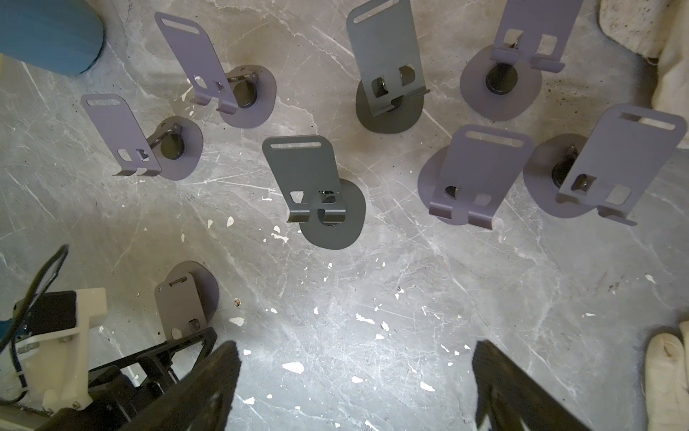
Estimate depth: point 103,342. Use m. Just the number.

0.336

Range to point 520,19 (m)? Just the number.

0.216

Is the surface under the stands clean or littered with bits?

It is littered with small pale bits.

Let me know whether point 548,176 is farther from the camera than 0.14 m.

yes

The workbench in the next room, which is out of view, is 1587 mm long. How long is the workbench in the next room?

The workbench in the next room is 1587 mm long.

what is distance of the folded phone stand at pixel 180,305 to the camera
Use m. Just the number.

0.293

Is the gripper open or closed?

The gripper is open.

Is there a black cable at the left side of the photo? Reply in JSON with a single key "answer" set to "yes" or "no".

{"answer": "yes"}

